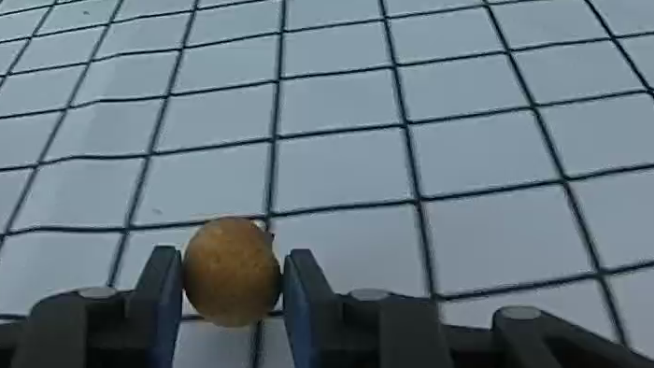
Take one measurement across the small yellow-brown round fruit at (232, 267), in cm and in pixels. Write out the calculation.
Physical size ≈ 2.3 cm
Opposite edges: (229, 217), (236, 327)
Size in pixels = √((236 − 229)² + (327 − 217)²) = 110 px
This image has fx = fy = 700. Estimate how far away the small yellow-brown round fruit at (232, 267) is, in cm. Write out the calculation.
Depth = focal length × physical size / size in pixels = 700 × 2.3 / 110 = 14.6 cm
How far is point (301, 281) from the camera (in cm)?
11.5
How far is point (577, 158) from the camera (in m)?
0.20
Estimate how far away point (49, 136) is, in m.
0.28
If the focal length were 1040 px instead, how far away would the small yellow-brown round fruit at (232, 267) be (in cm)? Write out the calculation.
Depth = focal length × physical size / size in pixels = 1040 × 2.3 / 110 = 21.7 cm
